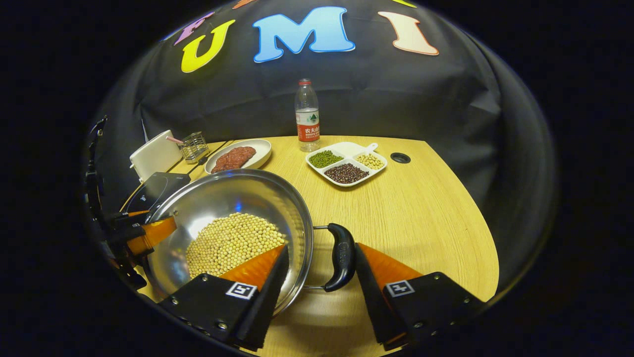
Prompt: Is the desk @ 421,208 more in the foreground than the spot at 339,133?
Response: yes

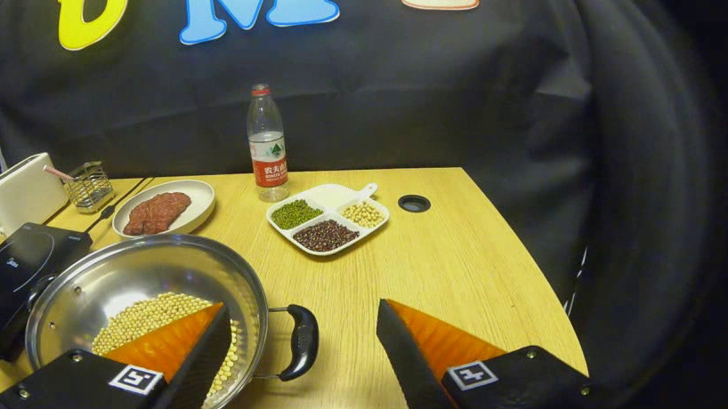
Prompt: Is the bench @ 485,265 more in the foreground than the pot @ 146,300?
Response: no

